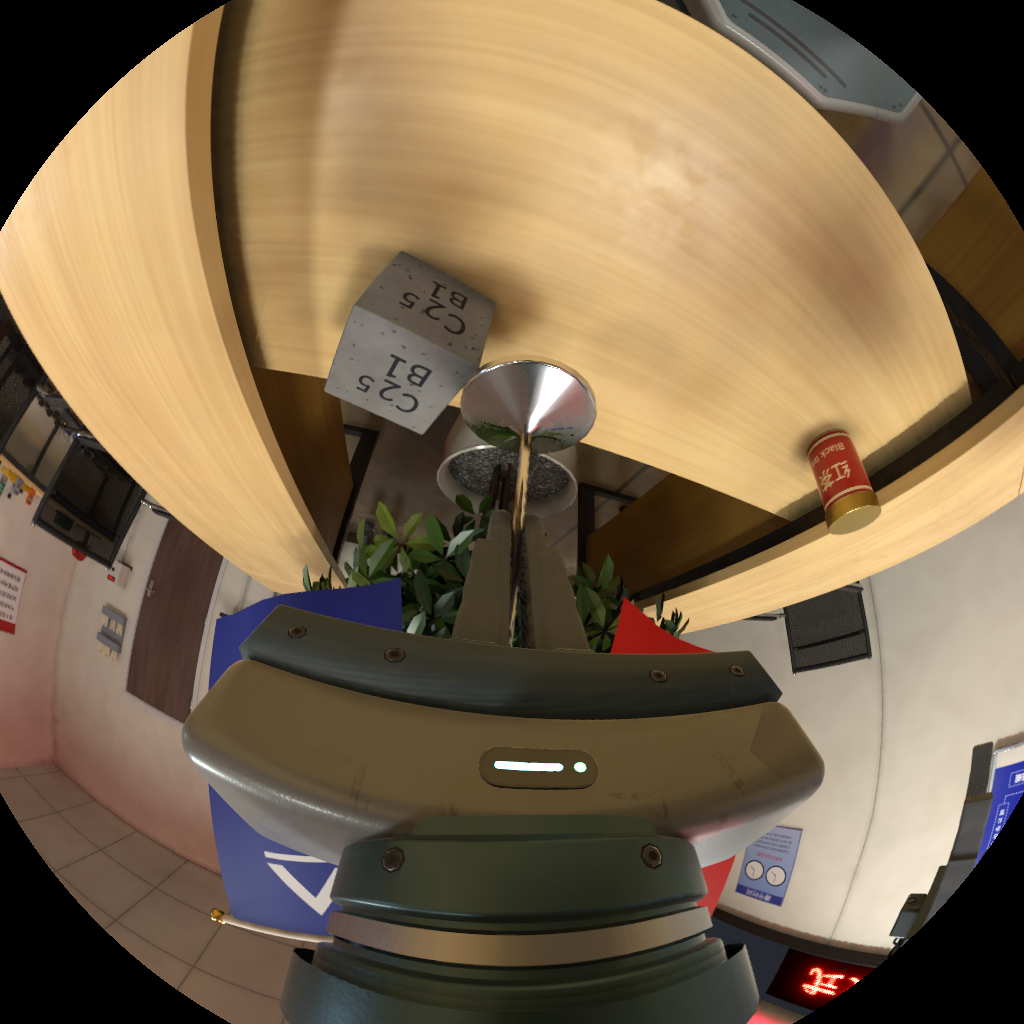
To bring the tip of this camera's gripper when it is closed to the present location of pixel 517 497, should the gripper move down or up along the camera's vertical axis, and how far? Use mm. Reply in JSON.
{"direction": "up", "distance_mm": 20}

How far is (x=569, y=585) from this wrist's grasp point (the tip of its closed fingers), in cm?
8.3

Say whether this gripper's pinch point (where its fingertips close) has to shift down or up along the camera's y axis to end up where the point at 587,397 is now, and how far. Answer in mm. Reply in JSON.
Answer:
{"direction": "up", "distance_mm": 81}

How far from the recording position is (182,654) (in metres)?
1.78

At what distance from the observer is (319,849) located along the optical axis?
1.52 inches

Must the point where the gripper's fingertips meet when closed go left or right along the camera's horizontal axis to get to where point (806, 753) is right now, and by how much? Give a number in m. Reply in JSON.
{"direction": "right", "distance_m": 0.059}

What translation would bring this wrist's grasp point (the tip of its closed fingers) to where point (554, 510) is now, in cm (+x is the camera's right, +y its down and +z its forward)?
(13.9, -1.7, 94.7)

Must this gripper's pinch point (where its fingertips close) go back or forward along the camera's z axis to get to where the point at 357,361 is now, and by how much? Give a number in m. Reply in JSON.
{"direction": "forward", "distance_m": 0.021}

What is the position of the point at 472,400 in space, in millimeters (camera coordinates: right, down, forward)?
(-25, -70, 212)

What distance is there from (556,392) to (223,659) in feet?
0.81

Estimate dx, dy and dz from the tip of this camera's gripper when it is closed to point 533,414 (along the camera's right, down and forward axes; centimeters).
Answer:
(1.1, -7.1, -0.1)

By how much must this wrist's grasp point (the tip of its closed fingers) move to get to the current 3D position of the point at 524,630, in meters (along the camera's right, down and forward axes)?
(0.003, 0.030, -0.088)

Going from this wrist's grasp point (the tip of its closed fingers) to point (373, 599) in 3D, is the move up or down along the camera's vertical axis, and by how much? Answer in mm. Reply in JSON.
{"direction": "down", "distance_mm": 33}

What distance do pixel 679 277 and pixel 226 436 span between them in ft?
1.75

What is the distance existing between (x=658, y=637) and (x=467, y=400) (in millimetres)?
182

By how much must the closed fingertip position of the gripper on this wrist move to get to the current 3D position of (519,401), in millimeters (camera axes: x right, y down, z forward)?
(3, -77, -6)

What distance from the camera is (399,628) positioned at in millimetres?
162

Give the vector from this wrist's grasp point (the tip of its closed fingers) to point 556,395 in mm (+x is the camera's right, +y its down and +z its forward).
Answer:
(25, -80, -10)

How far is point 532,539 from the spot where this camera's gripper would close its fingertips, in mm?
40

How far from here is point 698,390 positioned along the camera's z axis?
0.34 metres
